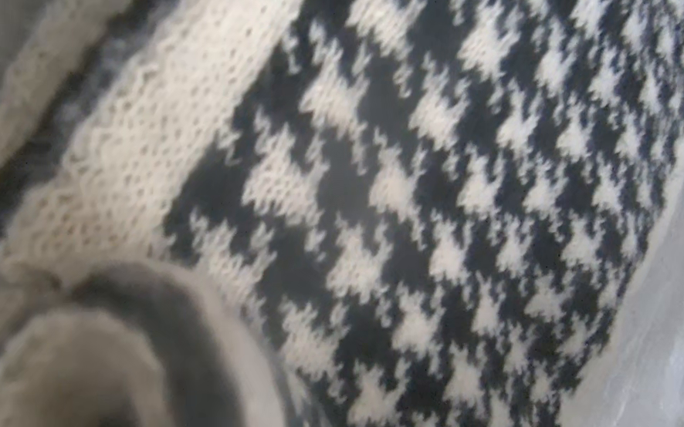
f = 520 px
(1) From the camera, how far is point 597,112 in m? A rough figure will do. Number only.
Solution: 0.20
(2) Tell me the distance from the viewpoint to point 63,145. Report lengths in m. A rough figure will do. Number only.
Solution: 0.07
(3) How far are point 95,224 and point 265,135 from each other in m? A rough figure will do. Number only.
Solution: 0.04
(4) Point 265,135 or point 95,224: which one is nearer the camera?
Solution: point 95,224
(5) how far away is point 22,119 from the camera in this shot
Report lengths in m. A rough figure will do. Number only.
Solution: 0.06
